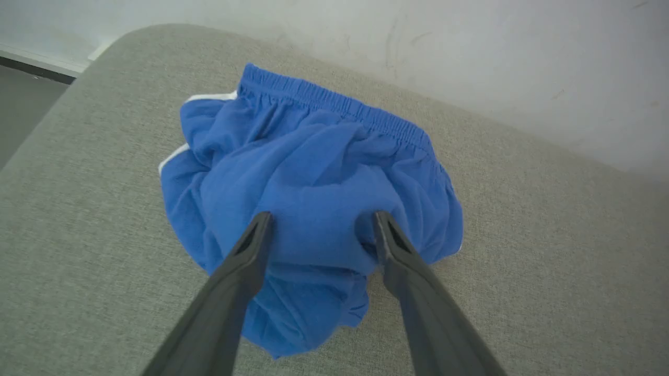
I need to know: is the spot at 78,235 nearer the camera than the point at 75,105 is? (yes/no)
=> yes
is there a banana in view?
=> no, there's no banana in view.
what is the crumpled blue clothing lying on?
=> a grey fabric-like surface
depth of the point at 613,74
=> ~0.303 meters
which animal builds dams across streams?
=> a beaver
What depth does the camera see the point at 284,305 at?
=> ~0.125 meters
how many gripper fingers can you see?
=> there are two gripper fingers.
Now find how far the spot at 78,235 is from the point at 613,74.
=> ~0.578 meters
